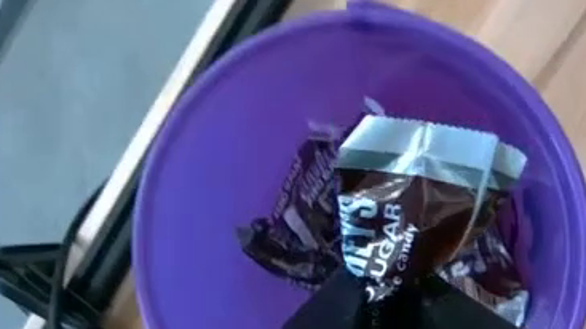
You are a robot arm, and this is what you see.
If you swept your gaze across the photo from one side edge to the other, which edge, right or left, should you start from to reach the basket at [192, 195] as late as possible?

right

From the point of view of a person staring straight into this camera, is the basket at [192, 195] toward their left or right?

right

